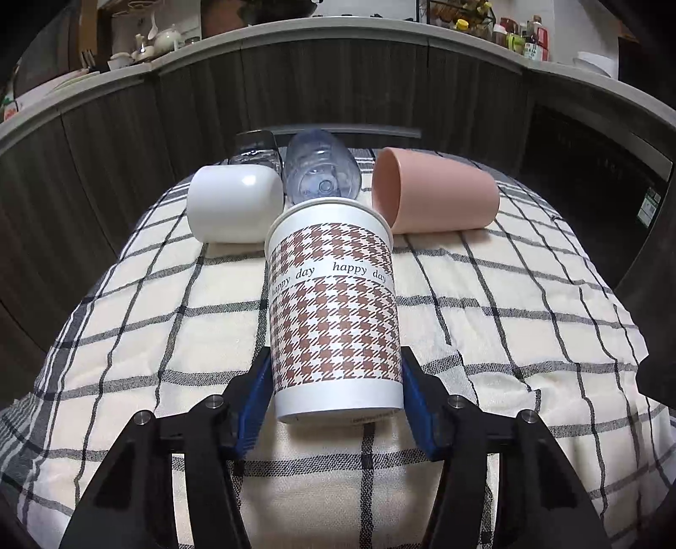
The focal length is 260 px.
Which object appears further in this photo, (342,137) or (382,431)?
(342,137)

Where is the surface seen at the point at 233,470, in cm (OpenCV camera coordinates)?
(-4.8, 8.7, 9.3)

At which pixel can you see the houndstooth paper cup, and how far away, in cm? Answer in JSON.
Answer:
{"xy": [334, 313], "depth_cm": 9.3}

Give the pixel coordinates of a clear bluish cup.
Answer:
[319,167]

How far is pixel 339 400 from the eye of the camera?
79 millimetres

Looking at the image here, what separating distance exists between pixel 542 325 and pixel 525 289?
0.037m

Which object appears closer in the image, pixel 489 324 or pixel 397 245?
pixel 489 324

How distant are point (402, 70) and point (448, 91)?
0.537ft

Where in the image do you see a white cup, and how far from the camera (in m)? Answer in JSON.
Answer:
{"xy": [233, 205], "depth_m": 0.169}

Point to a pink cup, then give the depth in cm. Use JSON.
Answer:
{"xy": [440, 197], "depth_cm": 17.7}

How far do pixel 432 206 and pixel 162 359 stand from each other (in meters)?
0.215

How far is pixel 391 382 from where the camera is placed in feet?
0.289

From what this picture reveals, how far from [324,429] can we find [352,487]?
0.032 metres

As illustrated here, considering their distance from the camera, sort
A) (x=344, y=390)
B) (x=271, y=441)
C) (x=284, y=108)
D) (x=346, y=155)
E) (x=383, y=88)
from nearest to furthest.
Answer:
(x=344, y=390) → (x=271, y=441) → (x=346, y=155) → (x=383, y=88) → (x=284, y=108)

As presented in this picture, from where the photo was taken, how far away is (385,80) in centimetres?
61.0

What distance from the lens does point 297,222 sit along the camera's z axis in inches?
4.54

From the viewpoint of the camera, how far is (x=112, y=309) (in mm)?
159

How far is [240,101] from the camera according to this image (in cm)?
67.3

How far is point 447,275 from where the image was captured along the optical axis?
185 millimetres

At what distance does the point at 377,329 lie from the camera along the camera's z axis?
0.094m

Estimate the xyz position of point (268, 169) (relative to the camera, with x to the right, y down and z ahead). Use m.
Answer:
(-0.052, -0.091, 0.184)
